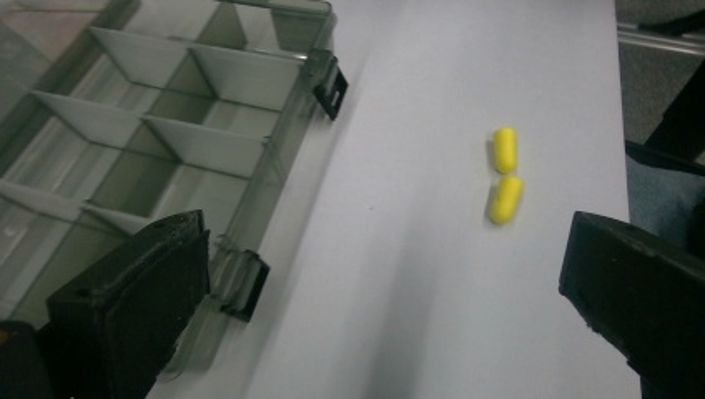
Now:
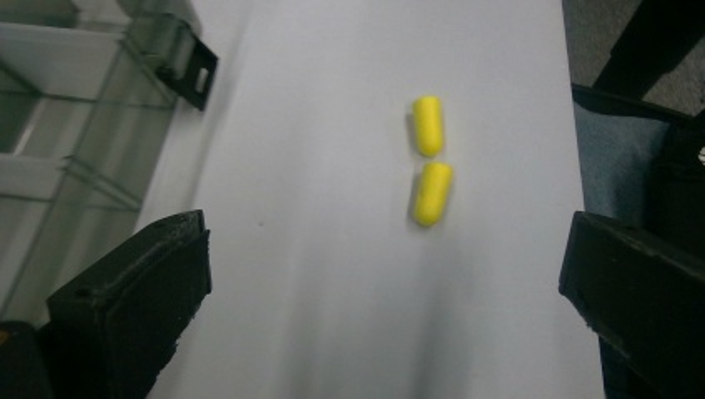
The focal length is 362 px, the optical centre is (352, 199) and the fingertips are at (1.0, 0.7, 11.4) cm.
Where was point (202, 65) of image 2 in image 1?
[337, 89]
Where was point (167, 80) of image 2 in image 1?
[318, 96]
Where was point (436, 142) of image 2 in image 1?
[511, 162]
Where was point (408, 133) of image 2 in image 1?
[487, 155]
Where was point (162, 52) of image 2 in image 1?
[320, 76]
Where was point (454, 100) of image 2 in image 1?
[526, 134]
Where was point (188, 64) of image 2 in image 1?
[333, 86]
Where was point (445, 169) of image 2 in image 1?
[518, 182]
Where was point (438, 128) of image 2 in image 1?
[513, 152]
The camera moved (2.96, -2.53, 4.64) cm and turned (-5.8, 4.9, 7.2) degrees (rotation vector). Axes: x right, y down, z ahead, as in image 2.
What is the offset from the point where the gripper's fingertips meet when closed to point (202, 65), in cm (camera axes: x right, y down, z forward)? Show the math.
Match in image 1: (337, 89)
Lens distortion: small
Corrected for the turn = (337, 89) rotated by (5.8, -4.9, -7.2) degrees = (288, 51)
Disparity in x = 288 - 202 = 86 px
Pixels from centre = 288 - 352 = -64 px
Depth = (focal length · move right - pixels from centre · move ahead) / disparity = (362 · 2.96 - (-64) · 4.64) / 86 = (1071.52 - (-296.96)) / 86 = 1368.48 / 86 = 15.9 cm
Right of the camera = (x - centre x) · depth / focal length = (202 - 352) · 15.9 / 362 = -6.6 cm
Down from the camera = (y - centre y) · depth / focal length = (65 - 199) · 15.9 / 362 = -5.9 cm
Offset = (right, down, depth) - fingertips = (-6.6, -5.9, 15.9) - (1.0, 0.7, 11.4) = (-7.6, -6.6, 4.5) cm
Between the fingers? no
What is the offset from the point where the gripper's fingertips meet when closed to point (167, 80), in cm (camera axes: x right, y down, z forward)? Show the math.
Match in image 1: (318, 96)
Lens distortion: small
Corrected for the turn = (318, 96) rotated by (5.8, -4.9, -7.2) degrees = (269, 61)
Disparity in x = 269 - 167 = 102 px
Pixels from centre = 269 - 352 = -83 px
Depth = (focal length · move right - pixels from centre · move ahead) / disparity = (362 · 2.96 - (-83) · 4.64) / 102 = (1071.52 - (-385.12)) / 102 = 1456.64 / 102 = 14.3 cm
Right of the camera = (x - centre x) · depth / focal length = (167 - 352) · 14.3 / 362 = -7.3 cm
Down from the camera = (y - centre y) · depth / focal length = (80 - 199) · 14.3 / 362 = -4.7 cm
Offset = (right, down, depth) - fingertips = (-7.3, -4.7, 14.3) - (1.0, 0.7, 11.4) = (-8.3, -5.4, 2.9) cm
Between the fingers? no
